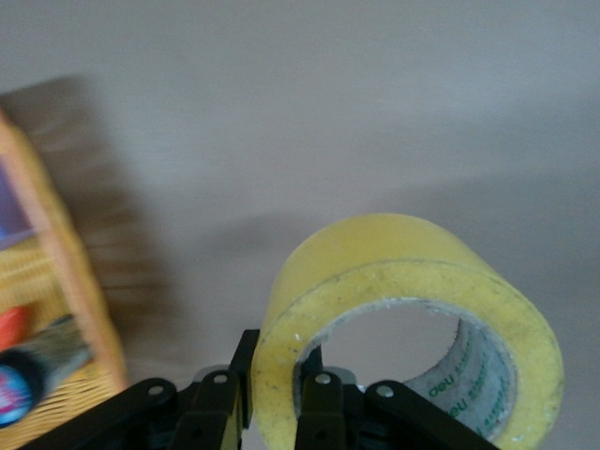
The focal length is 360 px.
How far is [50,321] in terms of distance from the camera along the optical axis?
1.013 ft

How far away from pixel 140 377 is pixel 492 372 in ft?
0.978

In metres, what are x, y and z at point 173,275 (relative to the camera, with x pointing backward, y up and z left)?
(-0.306, -0.039, 0.109)

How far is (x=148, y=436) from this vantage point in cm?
10.6

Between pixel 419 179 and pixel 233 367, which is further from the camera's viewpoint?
pixel 419 179

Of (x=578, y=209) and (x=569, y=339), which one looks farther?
(x=569, y=339)

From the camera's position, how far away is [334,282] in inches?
4.77

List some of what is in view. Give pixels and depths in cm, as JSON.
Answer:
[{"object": "tape", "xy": [403, 320], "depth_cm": 31.3}]

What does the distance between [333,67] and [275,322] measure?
21.4 cm

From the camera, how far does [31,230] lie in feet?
0.840

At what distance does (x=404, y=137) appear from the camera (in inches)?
11.10

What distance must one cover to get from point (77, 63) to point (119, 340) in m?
0.229

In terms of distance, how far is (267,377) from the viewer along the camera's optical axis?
5.12 inches

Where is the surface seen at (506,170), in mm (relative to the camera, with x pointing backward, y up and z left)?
(-286, 47, -161)

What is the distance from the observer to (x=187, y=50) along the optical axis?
0.272m

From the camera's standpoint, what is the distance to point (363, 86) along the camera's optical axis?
0.275 meters

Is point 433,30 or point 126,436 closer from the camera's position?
point 126,436

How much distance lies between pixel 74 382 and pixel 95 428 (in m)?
0.253
